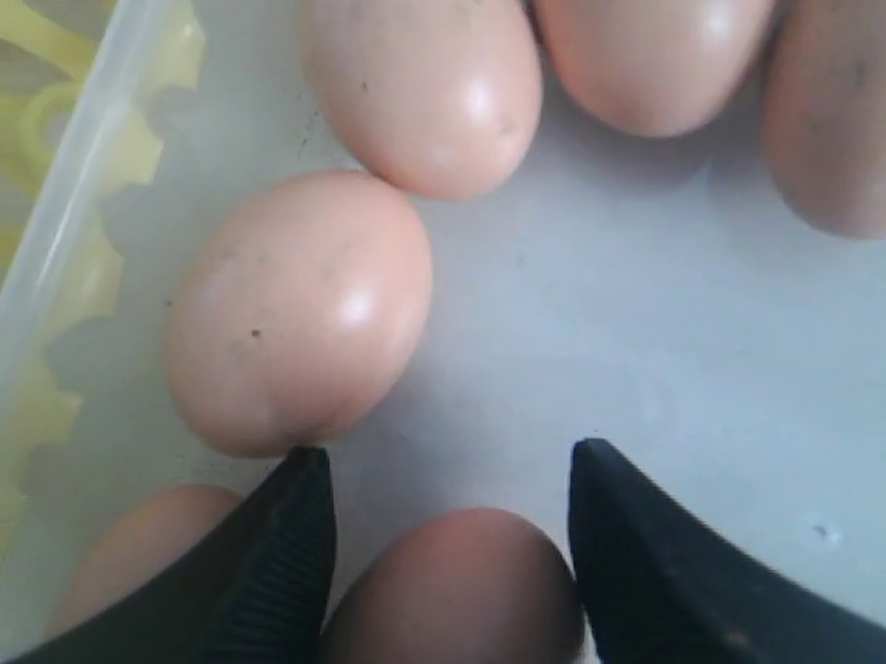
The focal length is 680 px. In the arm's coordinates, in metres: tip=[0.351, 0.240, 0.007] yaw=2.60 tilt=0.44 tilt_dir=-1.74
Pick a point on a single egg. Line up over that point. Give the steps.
Single egg: at (457, 588)
Where the gripper would land: (449, 496)
Gap right in the picture ~ 0.005 m
Gap up in the picture ~ -0.008 m
Picture right, in the arm's axes = (cos(yaw), sin(yaw)) = (cos(2.60), sin(2.60)) = (-0.857, 0.516)
Picture up, in the arm's axes = (-sin(yaw), cos(yaw)) = (-0.516, -0.857)
Move = gap right * picture right + gap up * picture up = 0.005 * (-0.857, 0.516) + (-0.008) * (-0.516, -0.857) = (0.000, 0.009) m
Target = tip + move = (0.351, 0.240) + (0.000, 0.009) = (0.351, 0.249) m
Length of the move = sqrt(0.000**2 + 0.009**2) = 0.009 m
Lined up before moving (within 0.02 m)? 0.009 < 0.02, so yes
